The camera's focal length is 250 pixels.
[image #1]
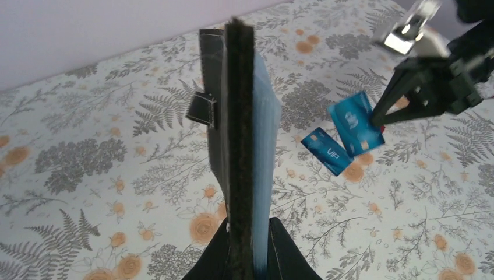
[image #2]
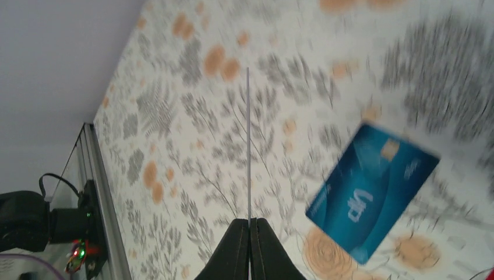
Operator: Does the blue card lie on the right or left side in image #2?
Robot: Right.
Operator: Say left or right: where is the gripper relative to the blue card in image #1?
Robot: Left.
